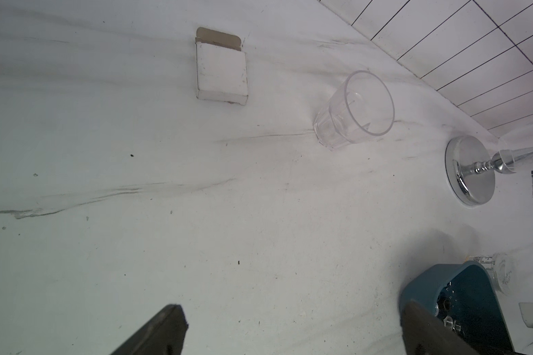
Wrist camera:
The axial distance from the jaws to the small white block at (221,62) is 25.8 cm.
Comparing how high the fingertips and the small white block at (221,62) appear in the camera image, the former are lower.
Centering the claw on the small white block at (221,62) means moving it 7.8 cm to the left and 8.3 cm up.
